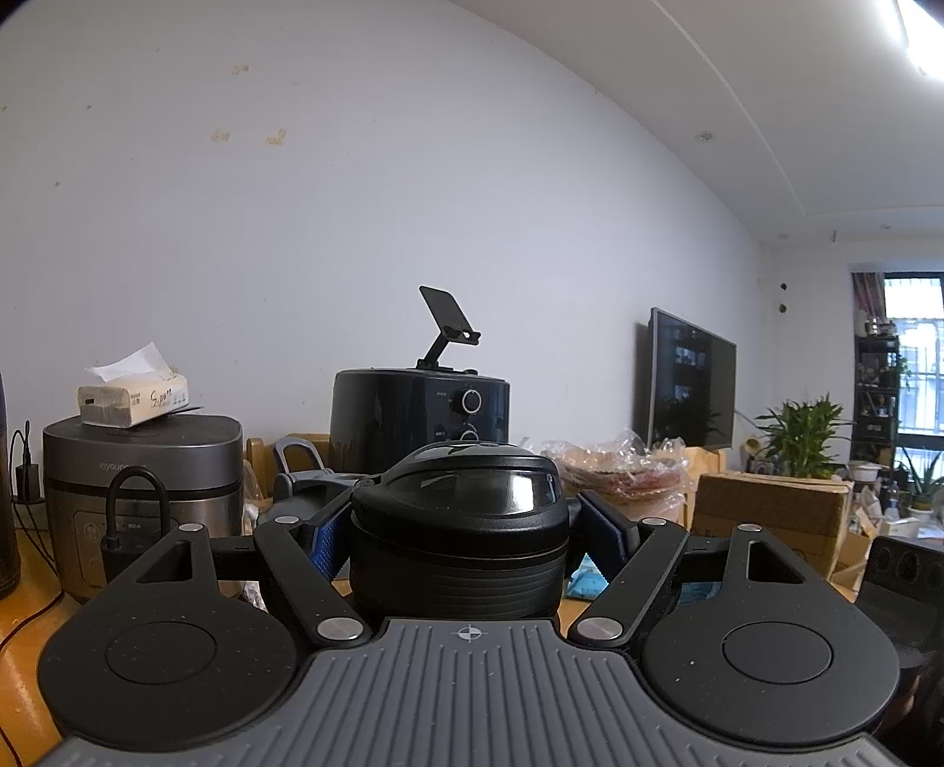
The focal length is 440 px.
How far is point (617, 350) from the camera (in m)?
1.560
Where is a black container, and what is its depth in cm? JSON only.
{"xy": [464, 531], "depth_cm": 9.6}
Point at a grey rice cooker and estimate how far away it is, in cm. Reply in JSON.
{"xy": [194, 454], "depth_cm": 33.6}
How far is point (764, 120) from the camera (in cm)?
139.5
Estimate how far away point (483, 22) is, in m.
1.130
